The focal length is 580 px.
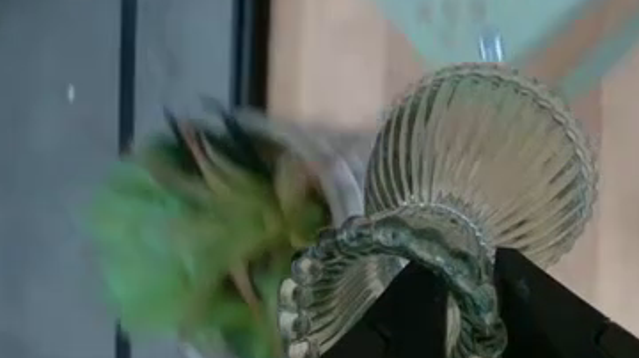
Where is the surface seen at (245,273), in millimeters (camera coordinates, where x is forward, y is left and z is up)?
(246, 29, -39)

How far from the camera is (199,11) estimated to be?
169.6cm

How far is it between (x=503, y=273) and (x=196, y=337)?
218 millimetres

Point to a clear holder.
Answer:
(462, 204)

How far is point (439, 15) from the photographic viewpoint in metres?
0.216

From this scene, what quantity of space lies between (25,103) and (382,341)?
2361 mm

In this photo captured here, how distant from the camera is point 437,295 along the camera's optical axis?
8.2 cm

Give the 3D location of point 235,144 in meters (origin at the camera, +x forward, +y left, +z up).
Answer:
(0.260, 0.036, 0.015)

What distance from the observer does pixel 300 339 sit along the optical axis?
0.368ft

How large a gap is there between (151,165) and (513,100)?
0.171m

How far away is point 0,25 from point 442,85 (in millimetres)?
2489

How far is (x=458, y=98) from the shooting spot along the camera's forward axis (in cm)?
14.8

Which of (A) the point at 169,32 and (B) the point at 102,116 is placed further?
(B) the point at 102,116

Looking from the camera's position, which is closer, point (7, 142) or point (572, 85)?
point (572, 85)

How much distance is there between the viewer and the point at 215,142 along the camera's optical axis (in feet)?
0.853

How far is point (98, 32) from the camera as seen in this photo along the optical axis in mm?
1958

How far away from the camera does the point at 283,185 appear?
0.243 m

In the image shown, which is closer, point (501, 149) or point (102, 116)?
point (501, 149)
